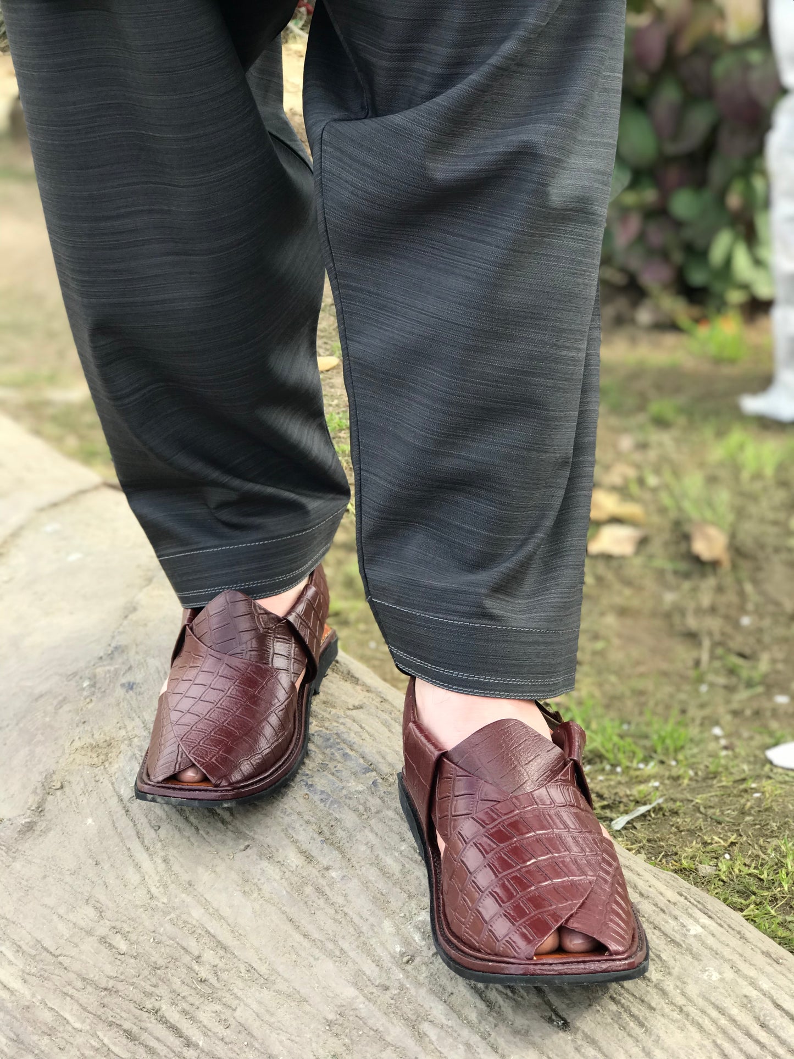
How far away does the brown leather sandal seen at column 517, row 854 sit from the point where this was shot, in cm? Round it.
85

